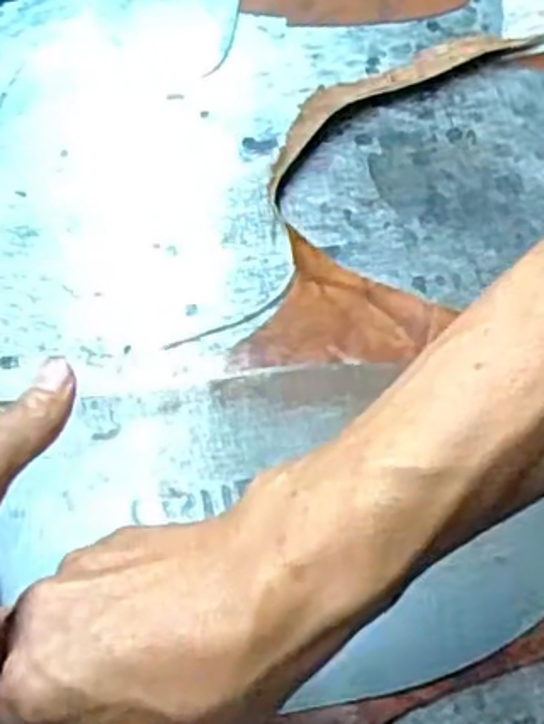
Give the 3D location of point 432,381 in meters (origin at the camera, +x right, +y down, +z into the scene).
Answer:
(0.049, 0.006, 0.291)

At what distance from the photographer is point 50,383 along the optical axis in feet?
1.090

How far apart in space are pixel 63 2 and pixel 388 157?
27.0 centimetres

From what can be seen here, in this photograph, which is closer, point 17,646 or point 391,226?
point 17,646

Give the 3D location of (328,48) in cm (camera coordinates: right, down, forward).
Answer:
(3.6, -19.7, 58.2)

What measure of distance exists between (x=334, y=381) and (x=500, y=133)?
188mm

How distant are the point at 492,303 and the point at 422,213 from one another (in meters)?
0.218

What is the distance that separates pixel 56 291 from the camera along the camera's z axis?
1.622 ft

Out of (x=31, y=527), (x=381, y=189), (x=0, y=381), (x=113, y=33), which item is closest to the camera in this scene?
(x=31, y=527)

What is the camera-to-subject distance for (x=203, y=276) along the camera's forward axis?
1.616ft

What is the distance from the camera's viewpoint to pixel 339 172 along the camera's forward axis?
52.6cm

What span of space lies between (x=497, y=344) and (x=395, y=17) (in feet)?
1.233

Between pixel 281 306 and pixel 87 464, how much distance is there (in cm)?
12.2

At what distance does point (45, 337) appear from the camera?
0.480 metres

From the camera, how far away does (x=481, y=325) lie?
0.962ft

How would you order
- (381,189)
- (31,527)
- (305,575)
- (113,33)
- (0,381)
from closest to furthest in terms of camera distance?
1. (305,575)
2. (31,527)
3. (0,381)
4. (381,189)
5. (113,33)

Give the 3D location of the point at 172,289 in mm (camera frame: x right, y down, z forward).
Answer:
(-51, -38, 489)

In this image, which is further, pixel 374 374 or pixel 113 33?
pixel 113 33

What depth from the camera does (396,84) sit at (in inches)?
21.35

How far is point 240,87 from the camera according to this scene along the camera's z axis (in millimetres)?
572

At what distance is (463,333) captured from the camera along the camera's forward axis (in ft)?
0.969

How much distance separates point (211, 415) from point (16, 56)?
31.3cm
